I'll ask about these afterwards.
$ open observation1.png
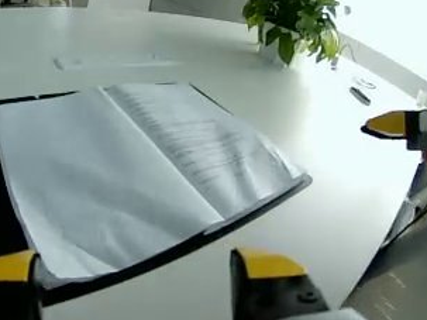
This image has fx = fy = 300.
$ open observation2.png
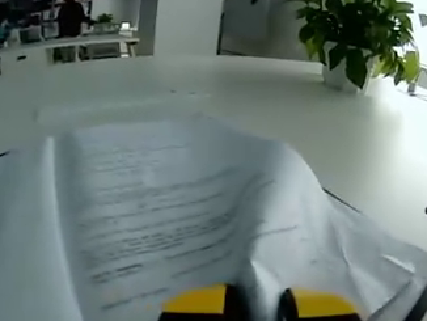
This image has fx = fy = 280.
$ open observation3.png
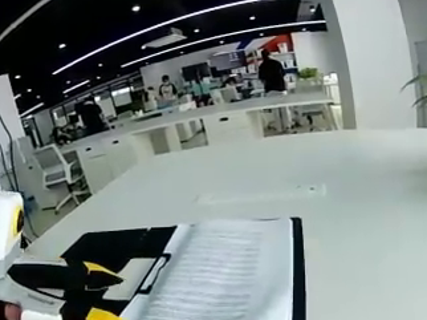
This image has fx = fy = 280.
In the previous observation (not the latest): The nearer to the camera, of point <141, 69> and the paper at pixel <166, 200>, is the paper at pixel <166, 200>.
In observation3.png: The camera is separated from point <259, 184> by 67.9cm.
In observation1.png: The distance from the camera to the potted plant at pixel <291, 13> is 83.7cm.
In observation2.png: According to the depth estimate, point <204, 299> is 9.7cm from the camera.
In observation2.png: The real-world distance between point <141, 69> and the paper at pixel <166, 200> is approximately 60.5cm.
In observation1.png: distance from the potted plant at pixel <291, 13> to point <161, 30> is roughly 44.2cm
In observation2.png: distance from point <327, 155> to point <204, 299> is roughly 24.0cm
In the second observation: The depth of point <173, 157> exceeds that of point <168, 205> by 6.1cm.
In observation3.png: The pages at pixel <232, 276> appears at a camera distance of 34.5cm.
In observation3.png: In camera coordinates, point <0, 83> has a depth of 376.0cm.
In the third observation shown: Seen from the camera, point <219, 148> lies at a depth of 115.4cm.
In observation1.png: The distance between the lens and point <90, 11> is 91.9cm.
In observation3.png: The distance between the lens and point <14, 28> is 269.1cm.
